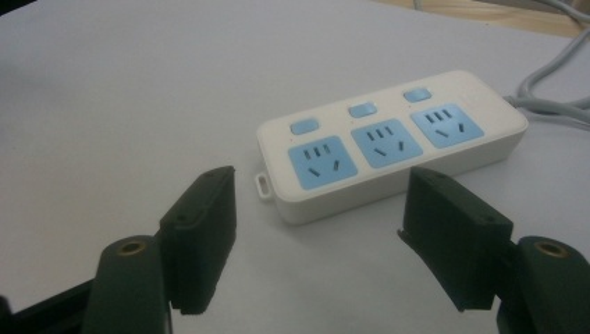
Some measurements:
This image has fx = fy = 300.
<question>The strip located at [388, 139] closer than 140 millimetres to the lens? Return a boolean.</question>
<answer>False</answer>
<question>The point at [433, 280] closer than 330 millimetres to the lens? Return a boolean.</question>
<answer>True</answer>
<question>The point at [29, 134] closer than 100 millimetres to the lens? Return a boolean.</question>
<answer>False</answer>
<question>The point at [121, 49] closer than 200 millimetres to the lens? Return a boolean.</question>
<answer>False</answer>
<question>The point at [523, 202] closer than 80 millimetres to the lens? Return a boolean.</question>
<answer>False</answer>
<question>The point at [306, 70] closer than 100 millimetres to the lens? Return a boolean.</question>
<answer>False</answer>
